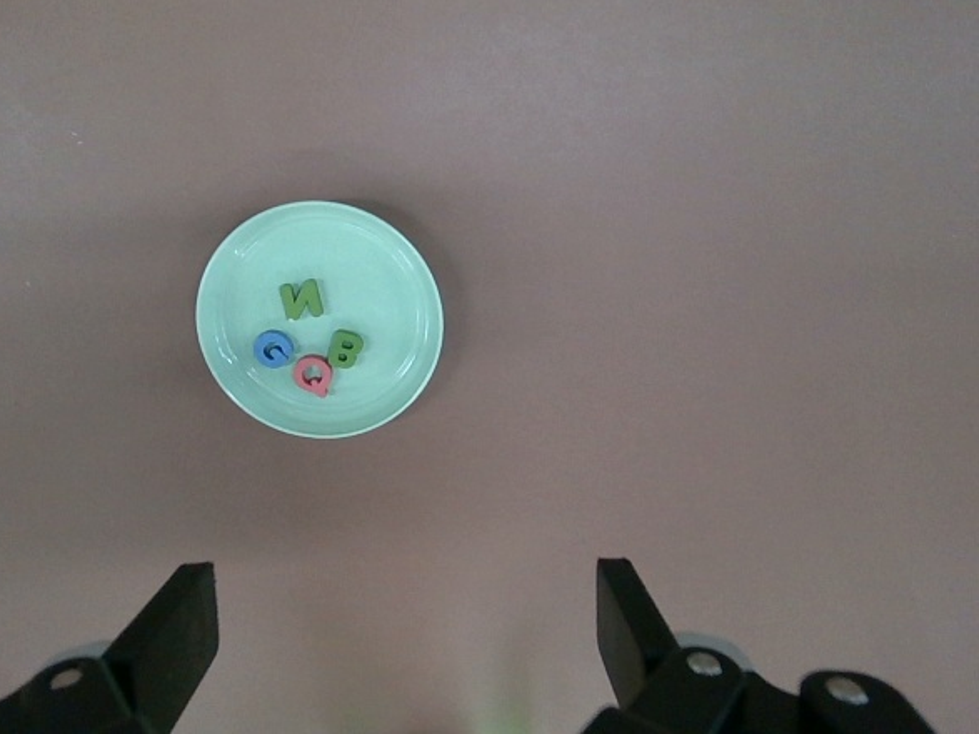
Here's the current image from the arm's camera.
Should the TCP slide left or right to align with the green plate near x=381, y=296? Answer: Left.
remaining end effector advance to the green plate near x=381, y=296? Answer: Around 37.9 centimetres.
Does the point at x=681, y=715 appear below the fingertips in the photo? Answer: Yes.
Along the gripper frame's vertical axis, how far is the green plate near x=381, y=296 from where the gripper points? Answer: Up: 4.9 centimetres.
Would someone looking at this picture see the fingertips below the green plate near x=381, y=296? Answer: Yes.
